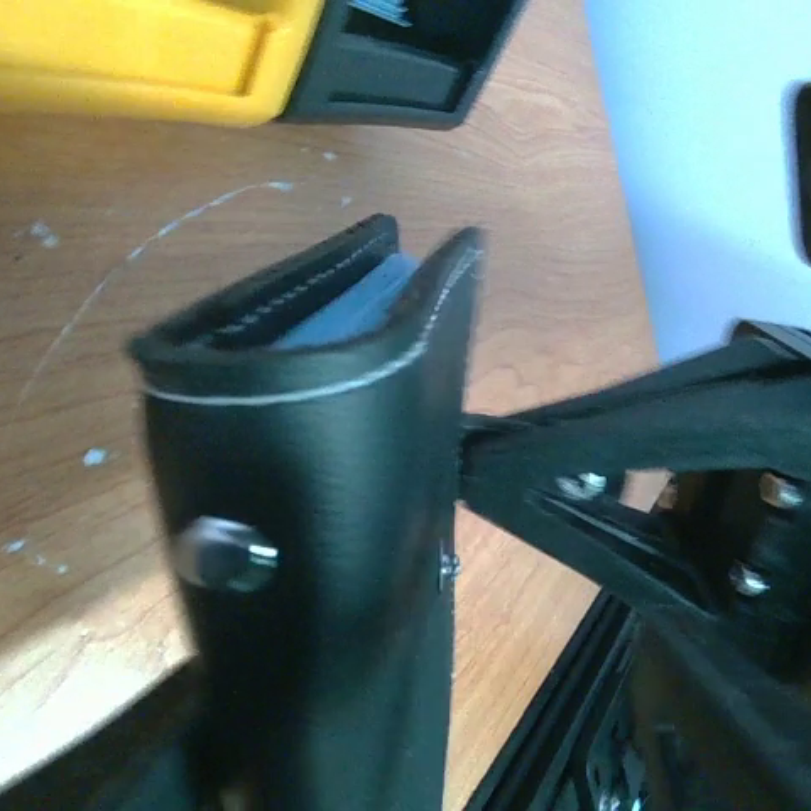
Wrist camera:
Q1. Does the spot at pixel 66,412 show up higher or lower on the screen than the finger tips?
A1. higher

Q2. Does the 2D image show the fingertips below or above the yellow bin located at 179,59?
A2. below

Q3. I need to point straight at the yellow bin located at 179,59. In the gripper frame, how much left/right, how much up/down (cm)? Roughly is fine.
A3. 7 centimetres to the left, then 8 centimetres up

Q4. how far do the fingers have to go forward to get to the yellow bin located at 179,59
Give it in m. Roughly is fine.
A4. 0.10 metres

